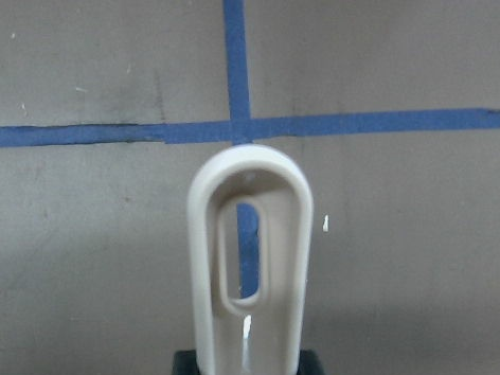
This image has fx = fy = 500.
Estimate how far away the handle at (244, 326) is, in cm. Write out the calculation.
Physical span ≈ 3.1 cm
Endpoints: (195, 326), (300, 326)
Span in pixels = 300 − 195 = 105 px
Distance = focal length × physical span ÷ span in pixels = 500 × 3.1 ÷ 105 = 14.8 cm
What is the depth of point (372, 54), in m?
0.242
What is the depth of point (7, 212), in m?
0.241
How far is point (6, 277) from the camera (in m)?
0.242
